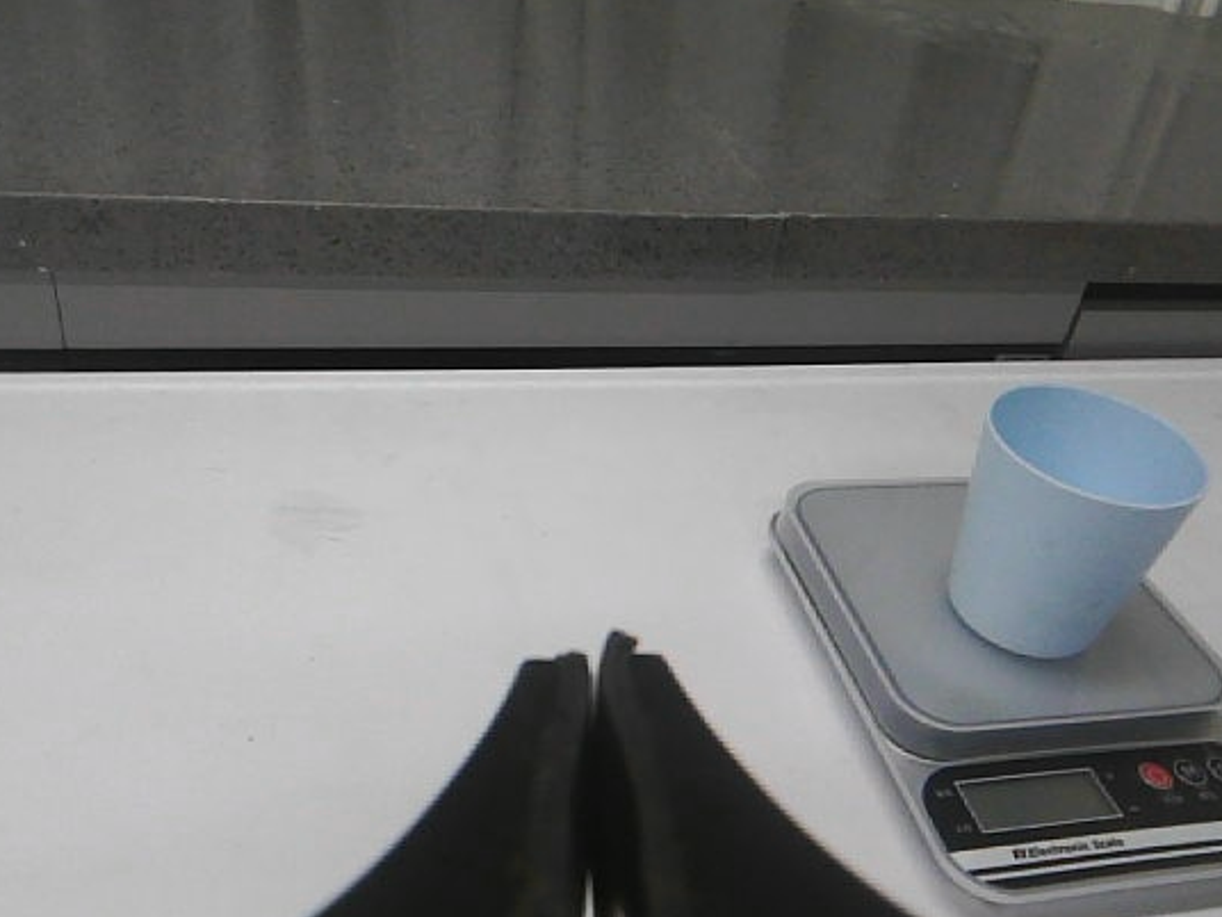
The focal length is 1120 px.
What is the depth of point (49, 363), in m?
0.59
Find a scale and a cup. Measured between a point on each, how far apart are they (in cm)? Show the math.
Scale: at (1097, 772), depth ≈ 40.5 cm
Cup: at (1072, 555), depth ≈ 38.9 cm
Difference across the image ≈ 8.0 cm
Depth difference = 40.5 - 38.9 = 1.6 cm
Distance = √(difference across the image² + depth difference²) = √(8.0² + 1.6²) = 8.2 cm
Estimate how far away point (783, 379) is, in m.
0.66
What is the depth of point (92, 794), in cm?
37.5
